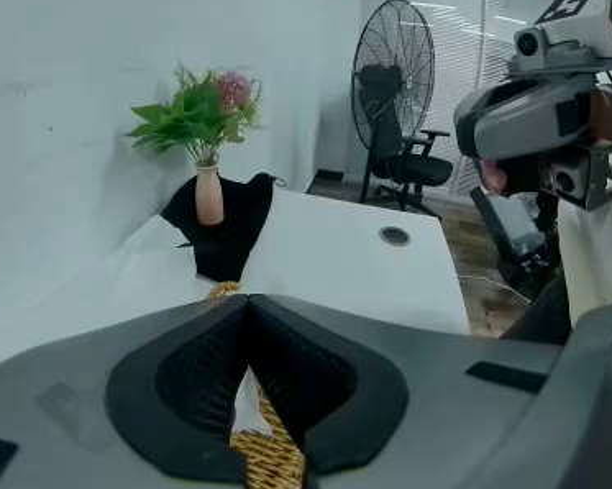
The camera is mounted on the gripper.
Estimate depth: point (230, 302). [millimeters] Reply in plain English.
Somewhere near 107 mm.
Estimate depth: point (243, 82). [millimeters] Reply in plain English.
Somewhere near 364 mm.
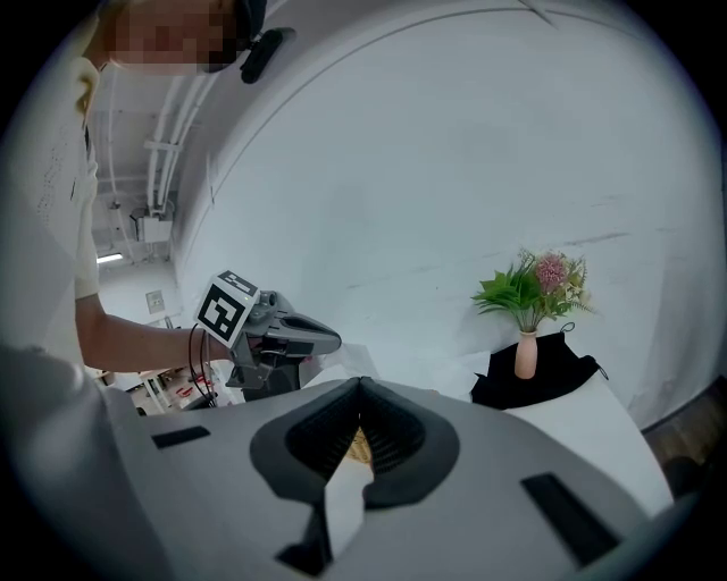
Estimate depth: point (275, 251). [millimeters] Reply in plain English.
Somewhere near 829 mm.
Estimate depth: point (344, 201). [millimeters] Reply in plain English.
Somewhere near 590 mm.
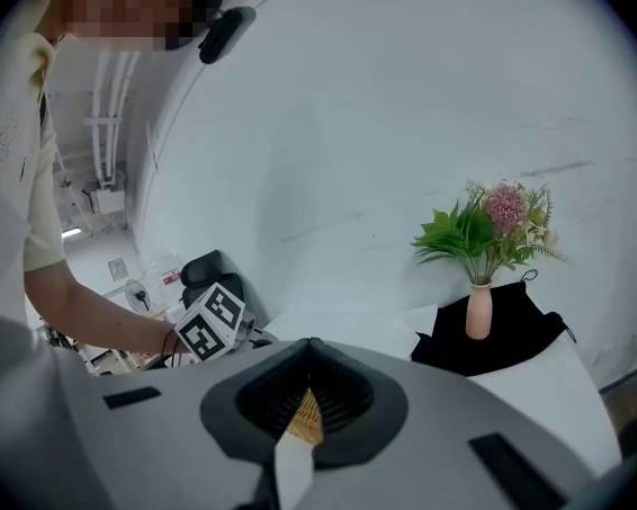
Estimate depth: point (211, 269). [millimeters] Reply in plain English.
Somewhere near 819 mm.
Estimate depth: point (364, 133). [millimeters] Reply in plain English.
Somewhere near 379 mm.
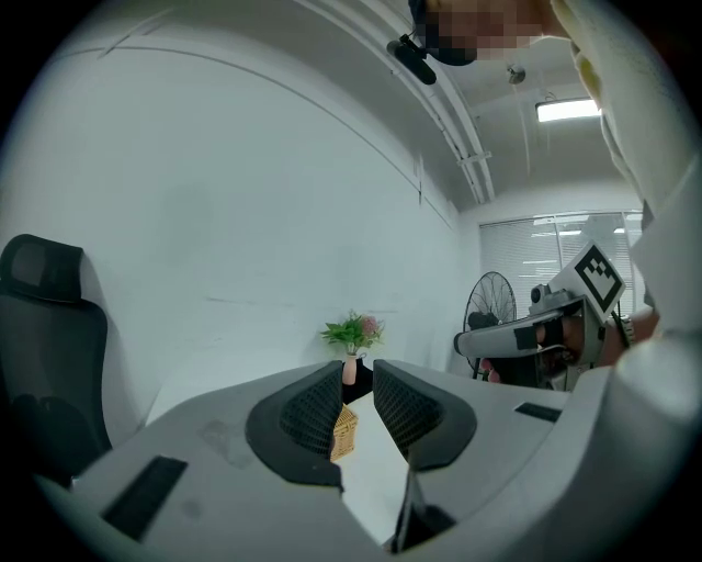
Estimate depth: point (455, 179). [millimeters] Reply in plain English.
Somewhere near 2254 mm.
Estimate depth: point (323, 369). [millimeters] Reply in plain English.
Somewhere near 95 mm.
